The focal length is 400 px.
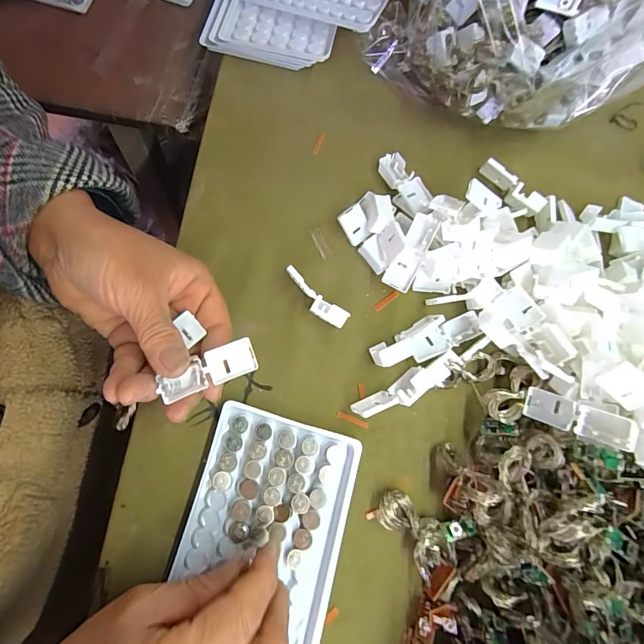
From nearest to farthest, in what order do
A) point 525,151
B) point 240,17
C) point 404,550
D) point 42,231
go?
1. point 42,231
2. point 404,550
3. point 240,17
4. point 525,151

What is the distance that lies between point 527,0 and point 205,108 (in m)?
0.267

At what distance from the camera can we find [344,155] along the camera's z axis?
319mm

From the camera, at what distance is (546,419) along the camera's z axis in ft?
0.902

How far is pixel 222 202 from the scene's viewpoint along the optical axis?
29.9 cm

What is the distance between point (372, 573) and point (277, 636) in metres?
0.084

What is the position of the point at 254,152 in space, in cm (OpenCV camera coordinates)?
(-5.6, -14.0, 31.0)

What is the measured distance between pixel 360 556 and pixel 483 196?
0.251 meters

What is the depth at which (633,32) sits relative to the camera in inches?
11.30

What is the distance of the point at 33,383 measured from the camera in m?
0.278

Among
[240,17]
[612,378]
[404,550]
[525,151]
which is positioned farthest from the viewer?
[525,151]

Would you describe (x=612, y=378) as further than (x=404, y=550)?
No

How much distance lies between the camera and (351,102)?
1.065 ft

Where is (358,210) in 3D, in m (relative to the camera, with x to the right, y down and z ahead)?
(0.026, -0.084, 0.293)

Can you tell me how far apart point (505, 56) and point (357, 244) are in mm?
169

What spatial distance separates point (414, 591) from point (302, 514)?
83mm

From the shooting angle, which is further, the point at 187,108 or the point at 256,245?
the point at 187,108

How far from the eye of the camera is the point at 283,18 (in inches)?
12.04

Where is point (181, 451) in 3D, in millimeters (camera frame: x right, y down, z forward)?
(-93, 83, 262)

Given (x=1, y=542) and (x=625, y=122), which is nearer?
(x=1, y=542)

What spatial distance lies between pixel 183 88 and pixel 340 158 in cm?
17.3

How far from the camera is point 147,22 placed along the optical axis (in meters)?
0.359

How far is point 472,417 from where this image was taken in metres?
0.301
